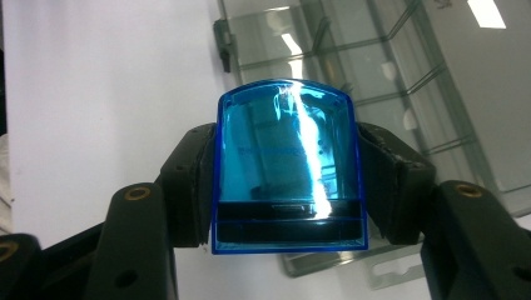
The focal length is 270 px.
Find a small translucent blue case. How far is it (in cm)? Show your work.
Position in the image: (288, 206)
Opposite edges: (286, 80), (290, 251)
Size in pixels = √((290 − 286)² + (251 − 80)²) = 171 px
True size ≈ 5.3 cm
Distance = focal length × true size ÷ size in pixels = 270 × 5.3 ÷ 171 = 8.4 cm
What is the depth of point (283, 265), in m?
0.183
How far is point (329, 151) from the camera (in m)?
0.085
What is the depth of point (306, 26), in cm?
21.8
